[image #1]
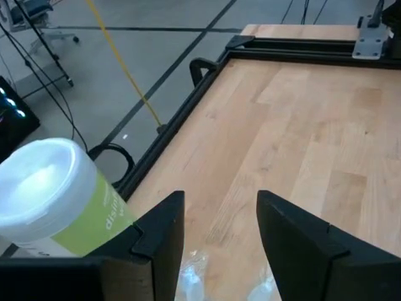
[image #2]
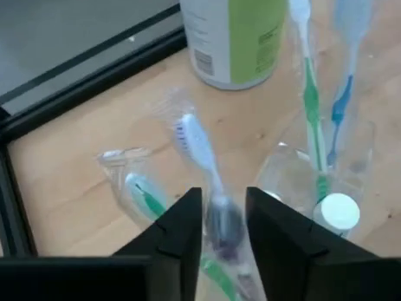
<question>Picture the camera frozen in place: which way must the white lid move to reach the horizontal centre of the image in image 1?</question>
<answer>Right.</answer>
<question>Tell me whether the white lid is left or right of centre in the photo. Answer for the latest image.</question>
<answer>Right.</answer>
